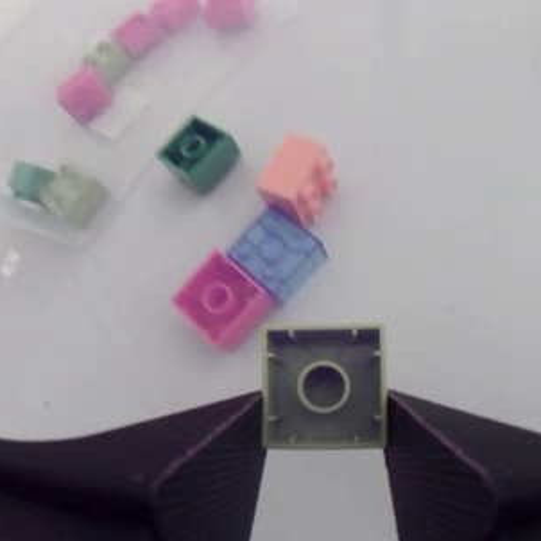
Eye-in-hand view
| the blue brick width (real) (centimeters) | 3.5 |
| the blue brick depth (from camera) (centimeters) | 17.3 |
